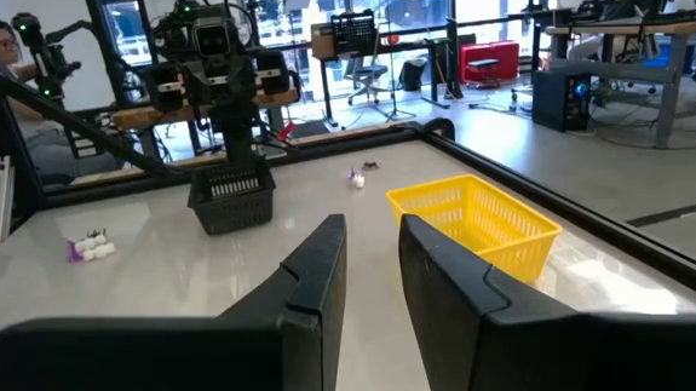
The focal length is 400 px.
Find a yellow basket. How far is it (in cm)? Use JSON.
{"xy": [462, 197], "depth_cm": 46.5}
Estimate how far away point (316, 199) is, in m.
0.591
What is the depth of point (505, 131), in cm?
313.4
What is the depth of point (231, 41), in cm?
54.1
